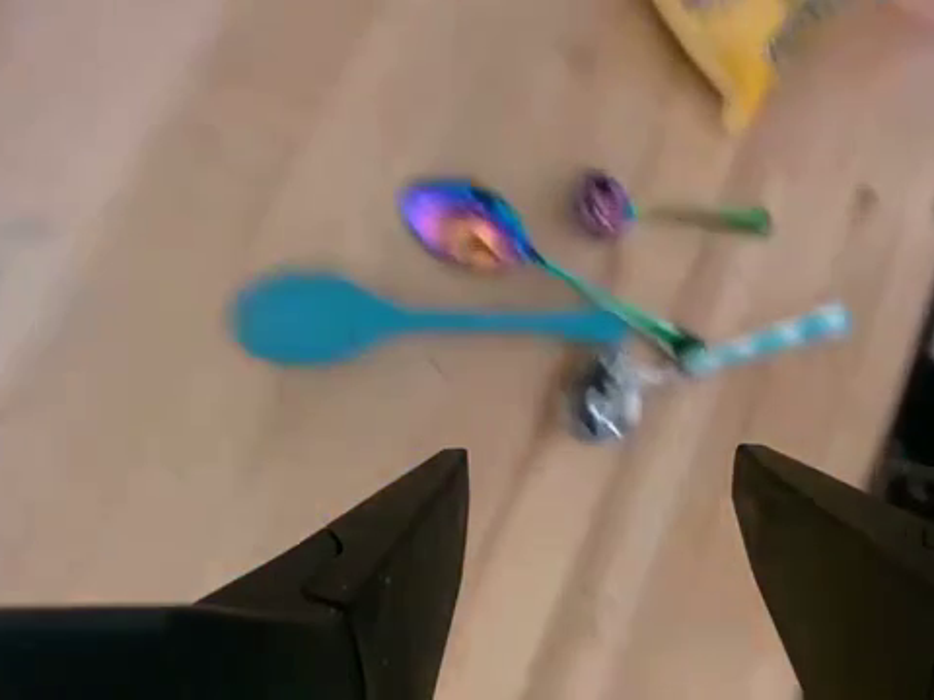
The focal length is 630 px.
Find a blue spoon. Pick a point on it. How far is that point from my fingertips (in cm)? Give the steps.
Where the fingertips would meet: at (596, 467), depth ~ 11.0 cm
Blue spoon: at (310, 319), depth ~ 24.1 cm
Forward = object depth - fingertip depth = 24.1 - 11.0 = 13.1 cm
Right of the fingertips ~ -9.7 cm
Down from the fingertips ~ -3.3 cm
Total distance = sqrt(forward**2 + right**2 + down**2) = sqrt(13.1**2 + (-9.7)**2 + (-3.3)**2) = 16.6 cm
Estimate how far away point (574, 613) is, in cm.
30.4
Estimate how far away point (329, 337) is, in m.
0.242
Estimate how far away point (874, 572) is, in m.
0.068
